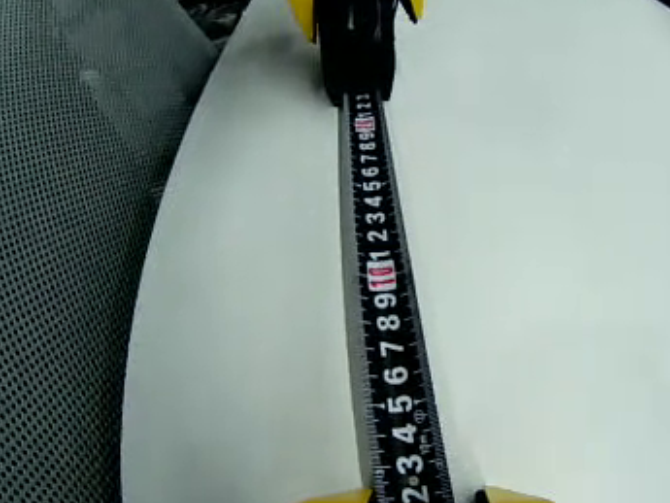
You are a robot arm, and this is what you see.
The z-distance from the camera to pixel (478, 39) is 28.6 centimetres.
The z-distance from the camera to pixel (397, 47) is 28.9 centimetres.
The z-distance from the camera to pixel (430, 162) is 20.5 centimetres.
The z-distance from the camera to pixel (575, 383) is 12.7 centimetres.
The z-distance from the camera to pixel (521, 449) is 11.8 centimetres.
The z-distance from the camera to pixel (472, 94) is 23.8 centimetres.
Straight-line distance, pixel (575, 383) to pixel (430, 162): 12.9 centimetres.
